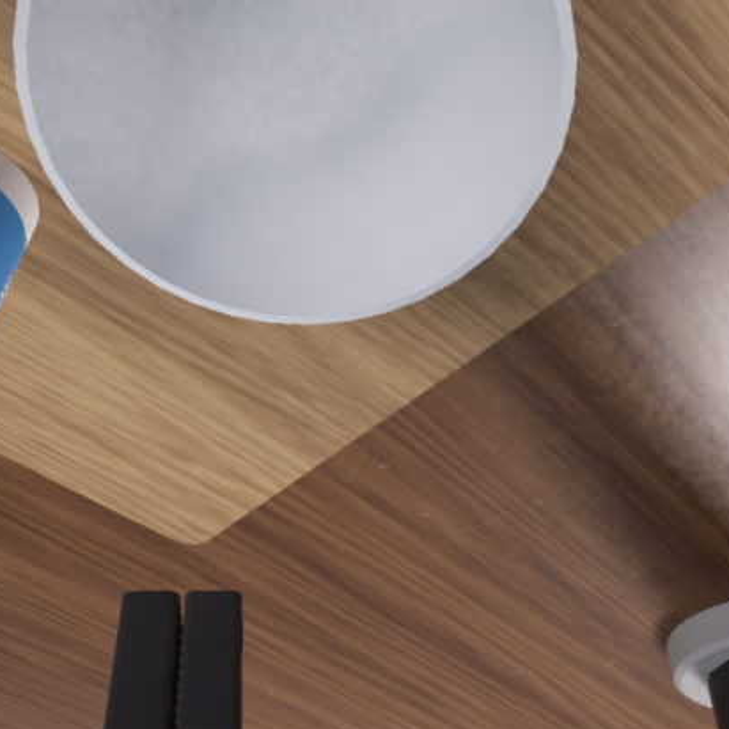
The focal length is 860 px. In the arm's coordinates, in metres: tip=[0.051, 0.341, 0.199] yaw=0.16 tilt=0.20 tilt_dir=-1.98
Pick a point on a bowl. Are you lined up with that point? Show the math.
Bowl: pixel (297, 139)
Where the gripper would land: (278, 81)
Gap right in the image ≈ 0.006 m
Gap up in the image ≈ -0.016 m
Image right, in the arm's axes = (cos(yaw), sin(yaw)) = (cos(0.16), sin(0.16)) = (0.987, 0.159)
Image up, in the arm's axes = (-sin(yaw), cos(yaw)) = (-0.159, 0.987)
Move = gap right × image right + gap up × image up = 0.006 × (0.987, 0.159) + (-0.016) × (-0.159, 0.987) = (0.008, -0.015) m
Goal = tip + move = (0.051, 0.341) + (0.008, -0.015) = (0.059, 0.326) m
Length of the move = √(0.008² + (-0.015)²) = 0.017 m
Lined up (within 0.02 m)? 0.017 < 0.02, so yes
